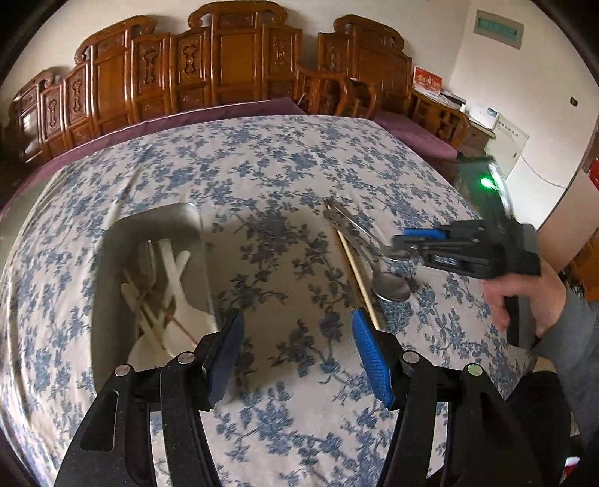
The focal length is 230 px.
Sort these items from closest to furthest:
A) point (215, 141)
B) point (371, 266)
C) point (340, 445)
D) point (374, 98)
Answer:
point (340, 445), point (371, 266), point (215, 141), point (374, 98)

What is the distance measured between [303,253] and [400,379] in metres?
0.21

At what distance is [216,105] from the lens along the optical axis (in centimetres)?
96.4

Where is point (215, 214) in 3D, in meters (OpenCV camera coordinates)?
(-0.115, -0.055, 0.301)

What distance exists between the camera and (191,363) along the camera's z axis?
0.07m

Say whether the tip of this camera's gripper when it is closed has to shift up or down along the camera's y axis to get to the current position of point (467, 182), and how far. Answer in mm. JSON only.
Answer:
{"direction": "up", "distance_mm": 95}

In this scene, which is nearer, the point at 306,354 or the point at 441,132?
the point at 306,354

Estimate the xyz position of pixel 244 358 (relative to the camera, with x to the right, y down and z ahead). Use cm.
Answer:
(-5.0, 9.5, 19.3)

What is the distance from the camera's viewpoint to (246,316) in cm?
21.9

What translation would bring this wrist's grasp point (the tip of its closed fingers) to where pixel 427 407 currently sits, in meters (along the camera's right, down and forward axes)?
(0.040, 0.012, -0.080)

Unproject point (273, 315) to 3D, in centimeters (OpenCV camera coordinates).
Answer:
(-2.6, 6.0, 22.3)

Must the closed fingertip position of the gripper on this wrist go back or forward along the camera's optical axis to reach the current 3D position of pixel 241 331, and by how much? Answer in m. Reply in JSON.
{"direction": "back", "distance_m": 0.020}

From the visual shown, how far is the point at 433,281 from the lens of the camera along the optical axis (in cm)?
27.2

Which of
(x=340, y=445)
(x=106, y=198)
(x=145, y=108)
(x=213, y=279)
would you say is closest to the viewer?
(x=340, y=445)

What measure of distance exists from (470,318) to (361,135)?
1.721 feet

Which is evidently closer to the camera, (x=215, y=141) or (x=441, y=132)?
(x=215, y=141)

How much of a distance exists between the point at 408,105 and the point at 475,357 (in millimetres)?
1618

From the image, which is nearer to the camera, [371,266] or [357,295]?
[357,295]

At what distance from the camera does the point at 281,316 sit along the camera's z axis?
22.4cm

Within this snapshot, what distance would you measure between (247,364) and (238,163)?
337 mm

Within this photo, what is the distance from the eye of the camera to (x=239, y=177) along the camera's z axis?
361 millimetres

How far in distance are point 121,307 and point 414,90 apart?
180.7cm

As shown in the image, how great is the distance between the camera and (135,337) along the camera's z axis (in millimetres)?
176

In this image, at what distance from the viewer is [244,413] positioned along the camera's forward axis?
0.16 m

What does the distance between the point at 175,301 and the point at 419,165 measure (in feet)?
1.93

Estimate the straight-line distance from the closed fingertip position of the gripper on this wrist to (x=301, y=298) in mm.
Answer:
108

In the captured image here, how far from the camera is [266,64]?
2.931 feet
